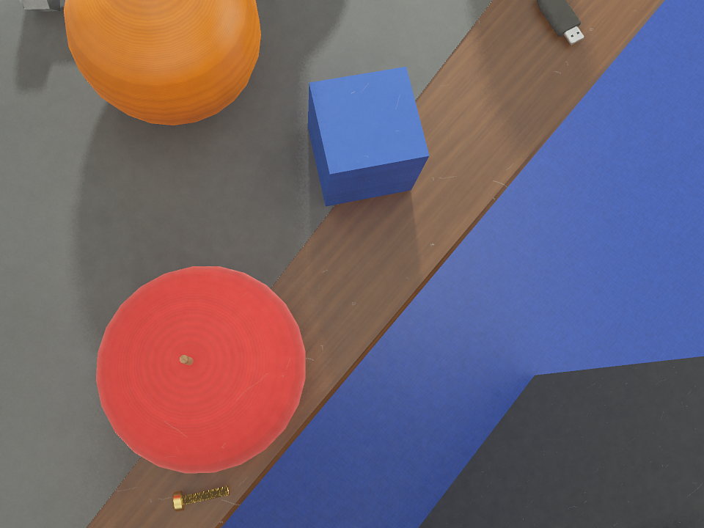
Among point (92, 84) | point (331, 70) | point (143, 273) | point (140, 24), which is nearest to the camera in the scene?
point (140, 24)

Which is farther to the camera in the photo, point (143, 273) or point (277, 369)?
point (143, 273)

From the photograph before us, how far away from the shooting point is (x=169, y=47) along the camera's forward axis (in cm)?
23.2

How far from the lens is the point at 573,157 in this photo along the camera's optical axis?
127.0 centimetres

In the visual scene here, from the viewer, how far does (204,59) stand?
23.9 cm

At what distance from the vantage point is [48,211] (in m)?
0.280

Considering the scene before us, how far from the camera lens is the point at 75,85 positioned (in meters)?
0.293

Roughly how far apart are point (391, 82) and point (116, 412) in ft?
0.530

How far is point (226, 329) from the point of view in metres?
0.209

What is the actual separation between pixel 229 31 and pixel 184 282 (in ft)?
0.320

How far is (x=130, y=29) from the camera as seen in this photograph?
229mm

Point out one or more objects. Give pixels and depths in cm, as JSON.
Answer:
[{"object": "bolt", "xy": [197, 497], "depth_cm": 25.6}]

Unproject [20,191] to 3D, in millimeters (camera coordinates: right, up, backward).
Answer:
(-145, 32, -281)

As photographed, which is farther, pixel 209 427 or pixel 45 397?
pixel 45 397

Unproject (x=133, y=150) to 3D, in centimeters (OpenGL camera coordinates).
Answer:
(-9.9, 5.1, -28.9)

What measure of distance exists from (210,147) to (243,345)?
0.389 ft

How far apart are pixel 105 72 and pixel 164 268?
0.084 m

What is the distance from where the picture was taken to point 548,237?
123.0 centimetres
